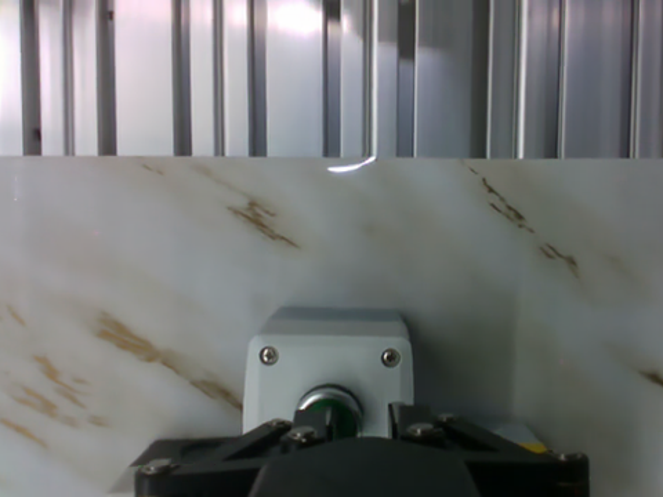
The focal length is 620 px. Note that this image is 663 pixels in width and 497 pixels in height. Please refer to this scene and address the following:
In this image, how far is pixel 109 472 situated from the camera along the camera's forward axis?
0.352 meters

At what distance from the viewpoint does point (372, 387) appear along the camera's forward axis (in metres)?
0.268

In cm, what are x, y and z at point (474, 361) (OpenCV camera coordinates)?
(7.8, 6.2, 33.7)

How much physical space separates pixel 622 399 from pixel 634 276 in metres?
0.068

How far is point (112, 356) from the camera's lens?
0.347 m

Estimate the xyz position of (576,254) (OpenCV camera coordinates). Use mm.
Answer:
(133, 3, 331)

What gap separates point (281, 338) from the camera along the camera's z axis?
10.65 inches

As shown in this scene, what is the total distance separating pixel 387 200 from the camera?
334 millimetres

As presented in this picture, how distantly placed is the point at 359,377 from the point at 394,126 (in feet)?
0.458

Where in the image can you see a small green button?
[329, 406]

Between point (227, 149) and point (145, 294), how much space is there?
89 mm

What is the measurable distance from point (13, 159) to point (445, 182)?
0.229 m

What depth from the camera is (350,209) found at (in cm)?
33.5

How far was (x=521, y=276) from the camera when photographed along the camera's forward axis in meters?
0.333

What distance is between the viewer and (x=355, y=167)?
1.094 ft
